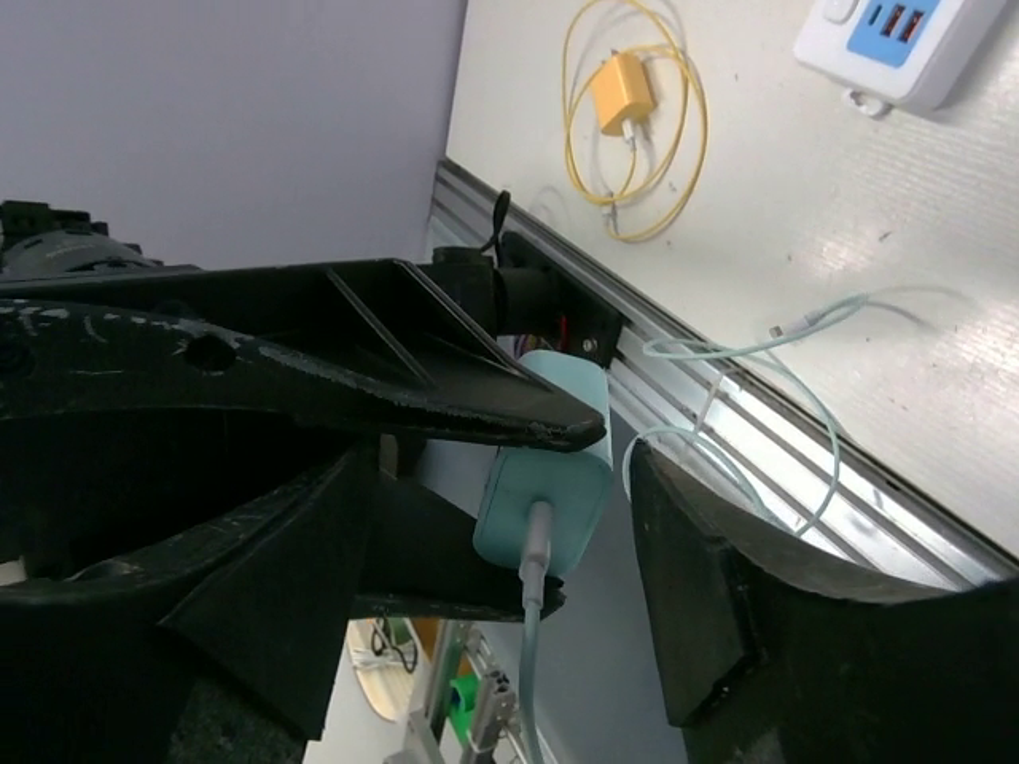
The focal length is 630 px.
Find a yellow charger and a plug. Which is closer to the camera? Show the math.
Yellow charger: at (621, 99), depth ~ 46.2 cm
Plug: at (550, 478), depth ~ 14.1 cm
Comparison: 14.1 < 46.2
Answer: plug
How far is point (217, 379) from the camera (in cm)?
12.4
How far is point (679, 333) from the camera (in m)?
0.471
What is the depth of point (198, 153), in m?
0.652
